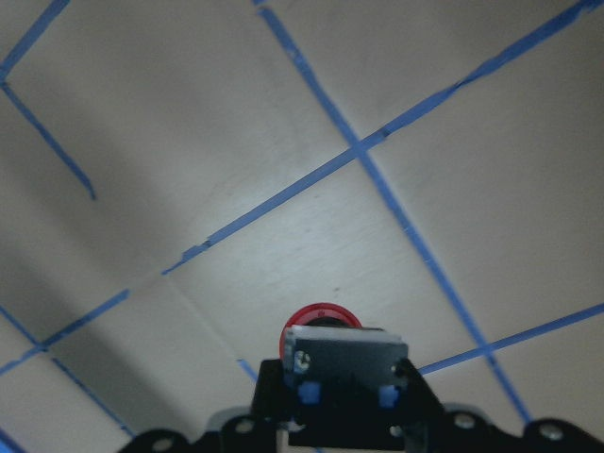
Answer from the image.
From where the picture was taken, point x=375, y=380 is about fourteen centimetres away.
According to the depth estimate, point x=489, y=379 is forty-five centimetres from the camera.
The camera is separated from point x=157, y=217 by forty-four centimetres.
